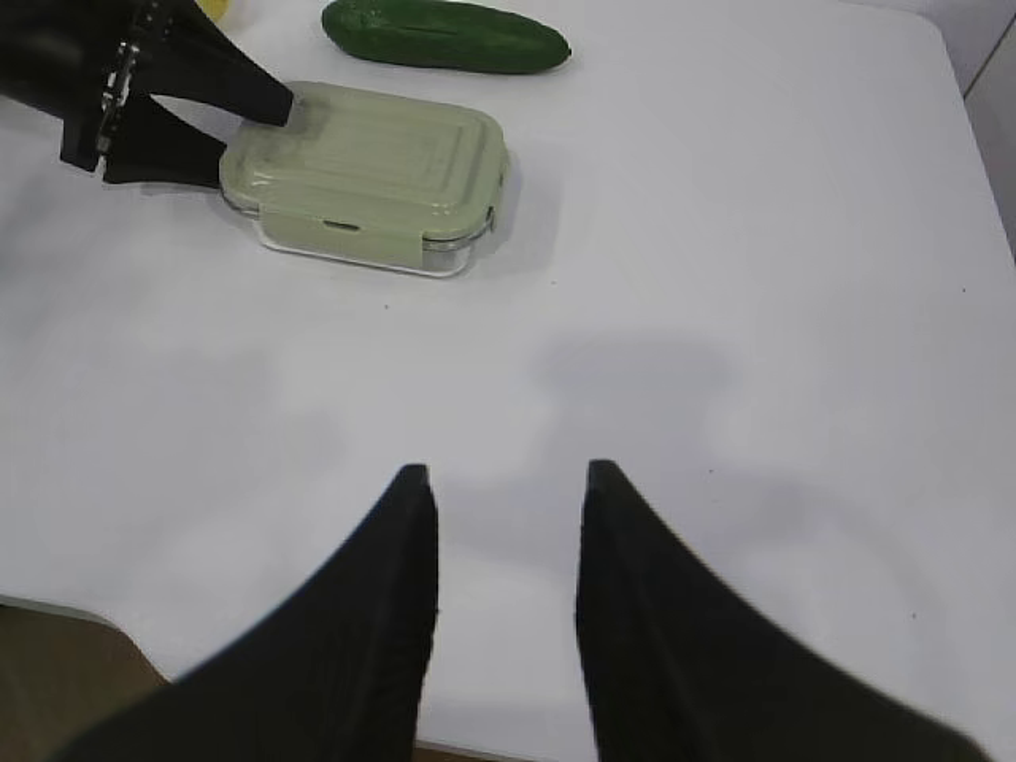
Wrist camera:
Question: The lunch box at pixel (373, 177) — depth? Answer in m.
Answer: It's roughly 0.417 m from the lens.

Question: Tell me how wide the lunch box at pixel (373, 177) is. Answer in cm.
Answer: It's about 10.4 cm across.

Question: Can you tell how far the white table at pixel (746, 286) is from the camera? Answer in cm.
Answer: That's 46.0 cm.

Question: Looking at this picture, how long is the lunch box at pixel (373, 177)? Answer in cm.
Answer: close to 15.0 cm

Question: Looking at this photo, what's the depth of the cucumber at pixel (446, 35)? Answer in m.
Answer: That's 0.538 m.

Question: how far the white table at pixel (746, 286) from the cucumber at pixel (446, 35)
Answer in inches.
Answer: My estimate is 10.5 in.

